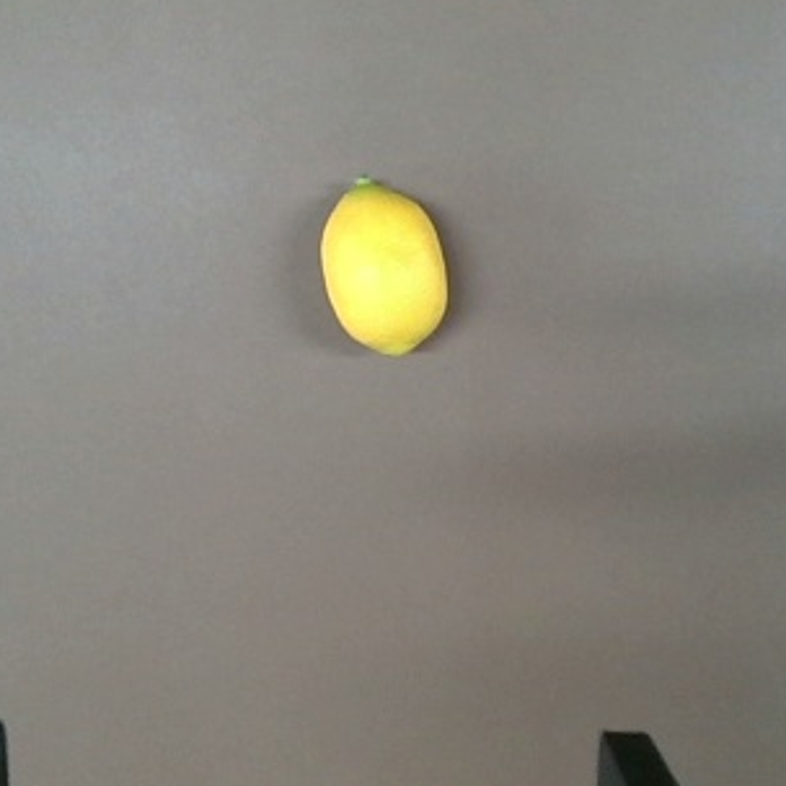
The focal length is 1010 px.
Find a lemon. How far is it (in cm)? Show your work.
Pixel: (378, 249)
Edge pixels: (369, 180), (397, 351)
Size in pixels = √((397 − 369)² + (351 − 180)²) = 173 px
Physical size ≈ 8.9 cm
Distance from the camera = focal length × physical size ÷ size in pixels = 1010 × 8.9 ÷ 173 = 52.0 cm
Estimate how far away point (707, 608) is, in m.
0.584
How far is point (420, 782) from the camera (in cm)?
60.2
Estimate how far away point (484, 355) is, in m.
0.561
